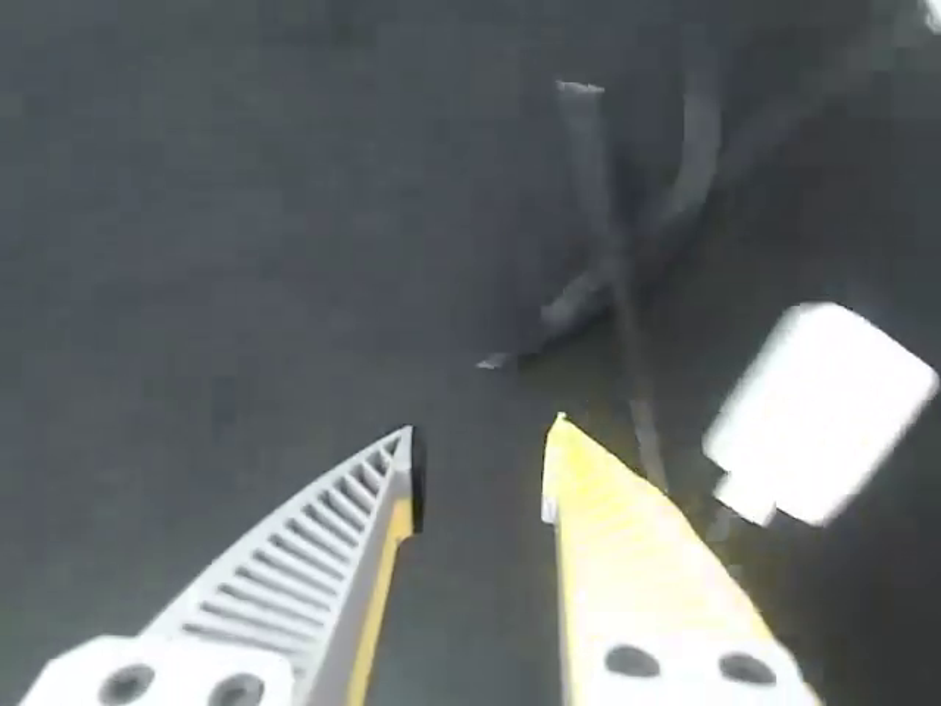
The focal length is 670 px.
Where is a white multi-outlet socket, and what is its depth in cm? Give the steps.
Location: (816, 412)
Opposite edges: (740, 515), (878, 328)
Size in the image = sqrt((878 - 740)^2 + (515 - 328)^2) = 232 px
Real size ≈ 6.2 cm
Distance = focal length * real size / size in the image = 670 * 6.2 / 232 = 17.9 cm
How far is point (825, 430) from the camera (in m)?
0.178
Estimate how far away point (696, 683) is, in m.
0.071
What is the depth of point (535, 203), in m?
0.185
